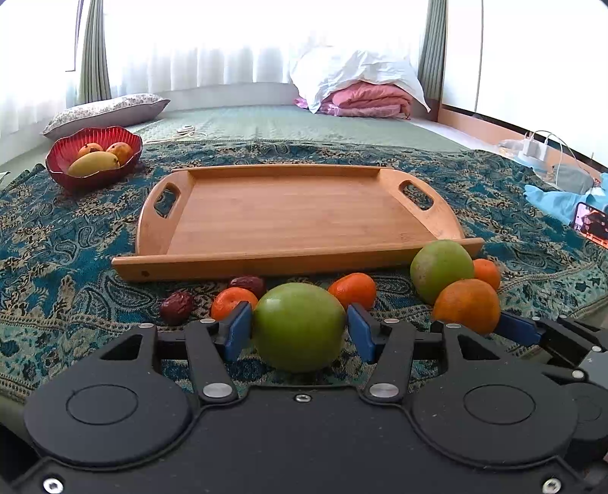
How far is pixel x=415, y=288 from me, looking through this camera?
0.245m.
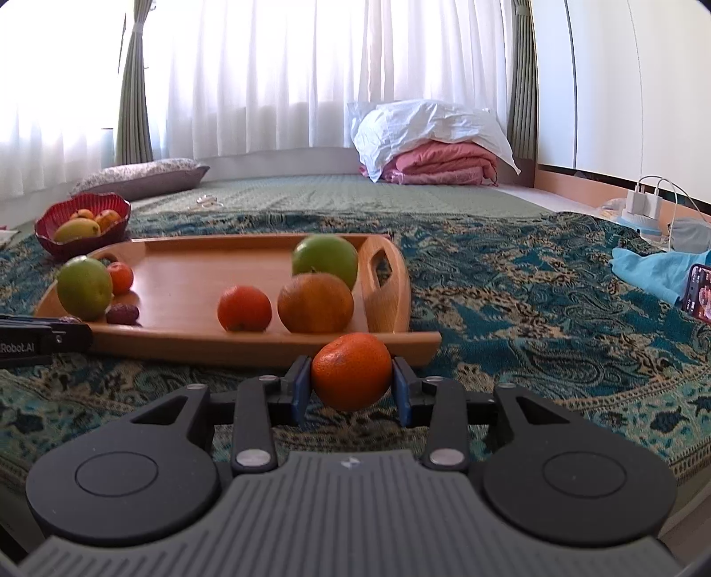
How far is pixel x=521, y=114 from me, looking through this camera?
1.483m.
